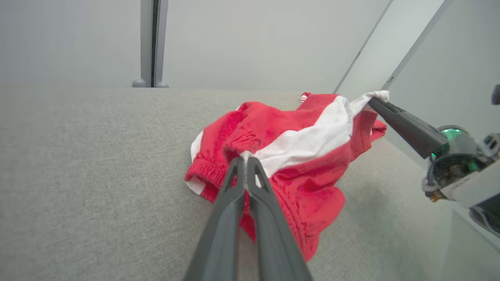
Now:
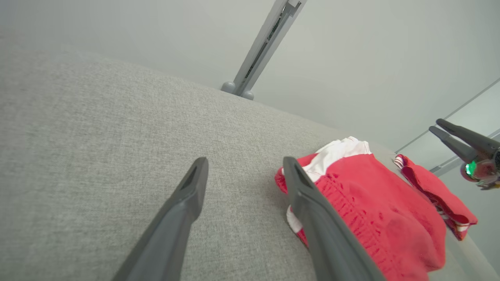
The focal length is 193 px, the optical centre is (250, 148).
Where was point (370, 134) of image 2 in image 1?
[301, 87]
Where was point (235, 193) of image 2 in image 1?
[67, 157]
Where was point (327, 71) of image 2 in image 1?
[229, 39]
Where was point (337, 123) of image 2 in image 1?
[265, 85]
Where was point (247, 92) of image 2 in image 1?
[159, 83]
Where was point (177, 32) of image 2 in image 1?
[57, 46]
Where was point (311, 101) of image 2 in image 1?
[228, 72]
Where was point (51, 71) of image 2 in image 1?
out of view
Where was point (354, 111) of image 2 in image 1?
[275, 70]
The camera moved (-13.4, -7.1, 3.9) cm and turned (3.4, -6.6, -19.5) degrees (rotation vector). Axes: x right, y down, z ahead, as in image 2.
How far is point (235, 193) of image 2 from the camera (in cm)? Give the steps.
Same point in image 1: (67, 157)
Lens distortion: too large to triangulate
Depth ≈ 15.3 cm
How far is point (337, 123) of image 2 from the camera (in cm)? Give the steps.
Same point in image 1: (265, 85)
Lens distortion: small
Without the rotation = (265, 85) rotated by (-3.4, 6.6, 19.5) degrees = (305, 108)
Disparity in x = 305 - 337 = -32 px
Pixels from centre = 305 - 250 = 55 px
Depth = (focal length * move right - pixels from centre * move ahead) / disparity = (193 * (-13.4) - 55 * 3.9) / (-32) = (-2586.2 - 214.5) / (-32) = -2800.7 / (-32) = 87.5 cm
